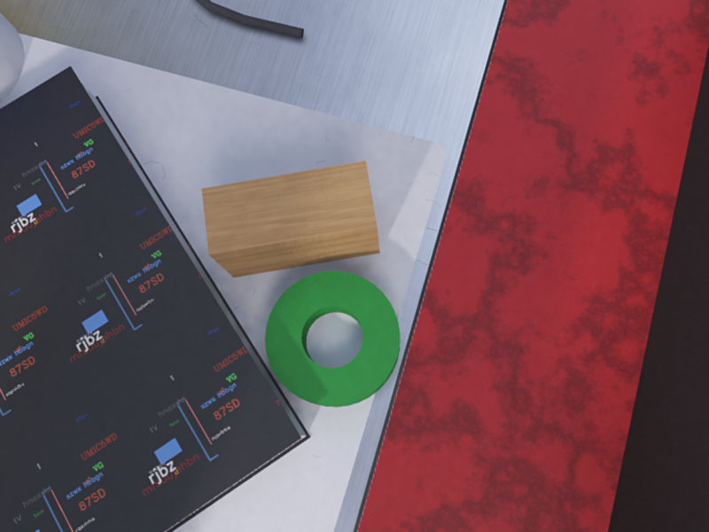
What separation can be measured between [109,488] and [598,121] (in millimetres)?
1016

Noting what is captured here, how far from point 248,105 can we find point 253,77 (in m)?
0.019

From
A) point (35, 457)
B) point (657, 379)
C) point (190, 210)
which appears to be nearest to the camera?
point (35, 457)

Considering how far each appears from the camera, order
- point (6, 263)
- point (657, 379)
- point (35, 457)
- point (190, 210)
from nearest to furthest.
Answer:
point (35, 457), point (6, 263), point (190, 210), point (657, 379)

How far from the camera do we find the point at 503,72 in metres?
1.152

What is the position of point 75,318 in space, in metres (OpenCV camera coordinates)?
(-0.142, 0.027, 0.342)

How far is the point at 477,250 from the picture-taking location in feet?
3.547

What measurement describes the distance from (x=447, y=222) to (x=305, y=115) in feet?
2.361

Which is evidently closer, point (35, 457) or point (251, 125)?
point (35, 457)

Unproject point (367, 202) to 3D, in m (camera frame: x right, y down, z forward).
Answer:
(0.006, -0.031, 0.330)

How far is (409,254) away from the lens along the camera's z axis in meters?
0.375

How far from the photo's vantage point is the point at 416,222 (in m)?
0.379

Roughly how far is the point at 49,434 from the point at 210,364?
8.5cm

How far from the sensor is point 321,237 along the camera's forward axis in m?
0.330

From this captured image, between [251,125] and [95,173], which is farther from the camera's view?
[251,125]

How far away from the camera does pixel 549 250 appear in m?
1.074

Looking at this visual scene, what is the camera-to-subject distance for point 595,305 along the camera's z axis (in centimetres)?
104.8

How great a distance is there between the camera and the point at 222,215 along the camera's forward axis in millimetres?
333

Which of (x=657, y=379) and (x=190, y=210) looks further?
(x=657, y=379)

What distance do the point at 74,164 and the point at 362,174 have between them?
0.158m

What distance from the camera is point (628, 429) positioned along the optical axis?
1.002 meters

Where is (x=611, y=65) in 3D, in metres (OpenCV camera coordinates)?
(0.436, -0.341, 1.142)

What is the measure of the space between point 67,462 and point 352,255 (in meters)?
0.177
